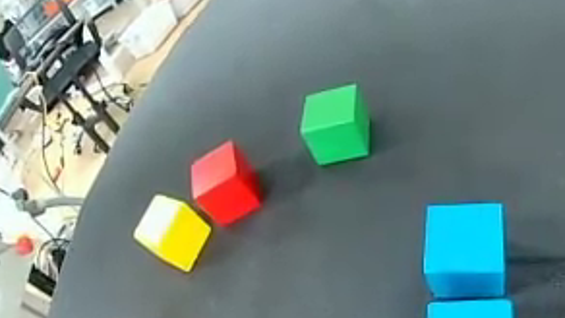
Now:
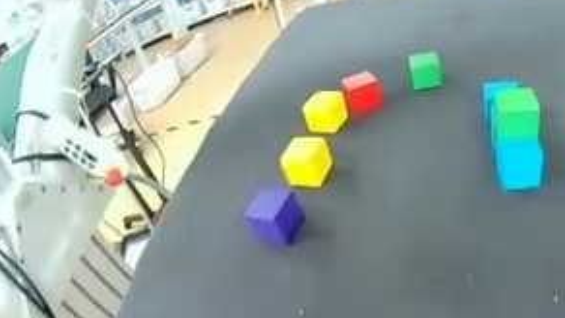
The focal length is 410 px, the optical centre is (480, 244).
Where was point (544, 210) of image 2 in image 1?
out of view
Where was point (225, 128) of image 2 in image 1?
[92, 215]
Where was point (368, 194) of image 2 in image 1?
out of view
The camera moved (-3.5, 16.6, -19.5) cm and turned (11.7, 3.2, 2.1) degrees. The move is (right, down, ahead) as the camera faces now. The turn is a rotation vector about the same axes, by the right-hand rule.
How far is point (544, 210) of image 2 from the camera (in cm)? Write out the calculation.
Match in image 1: out of view, so can't triangulate
Depth ≈ 29.4 cm
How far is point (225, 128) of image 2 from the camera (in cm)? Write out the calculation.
Match in image 1: (92, 215)
Lens distortion: too large to triangulate
Depth ≈ 39.8 cm
